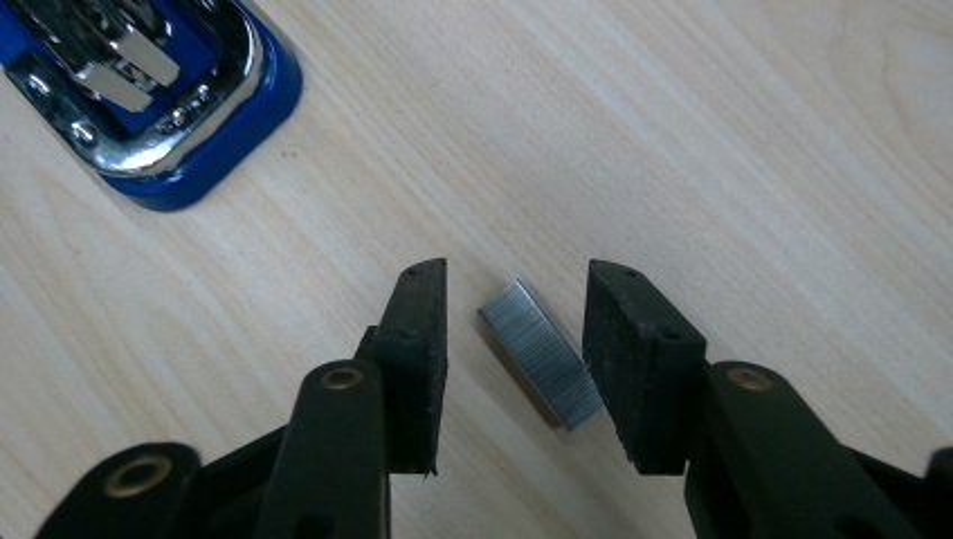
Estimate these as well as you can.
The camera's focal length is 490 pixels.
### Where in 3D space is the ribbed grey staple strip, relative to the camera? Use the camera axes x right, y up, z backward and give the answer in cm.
(1.5, -1.8, -11.5)

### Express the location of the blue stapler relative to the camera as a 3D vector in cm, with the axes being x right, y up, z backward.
(-6.7, 4.0, -10.3)

